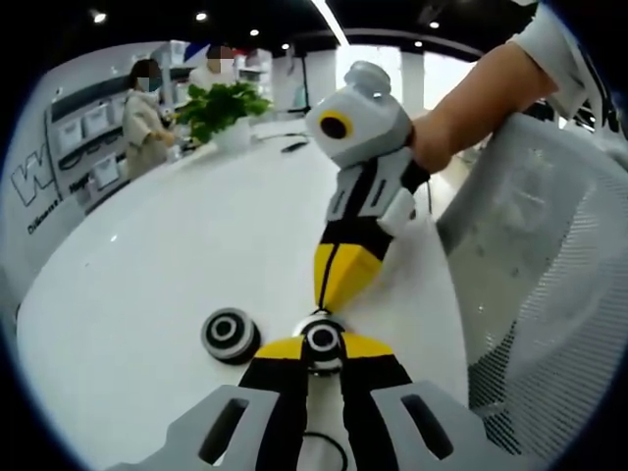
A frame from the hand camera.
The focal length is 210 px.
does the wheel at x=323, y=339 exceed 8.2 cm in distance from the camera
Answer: Yes.
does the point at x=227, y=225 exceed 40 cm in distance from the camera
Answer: No.
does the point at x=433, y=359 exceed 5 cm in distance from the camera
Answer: Yes.
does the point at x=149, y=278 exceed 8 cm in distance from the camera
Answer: Yes.
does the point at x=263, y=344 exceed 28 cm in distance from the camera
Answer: No.
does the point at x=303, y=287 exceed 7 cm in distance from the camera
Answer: Yes.
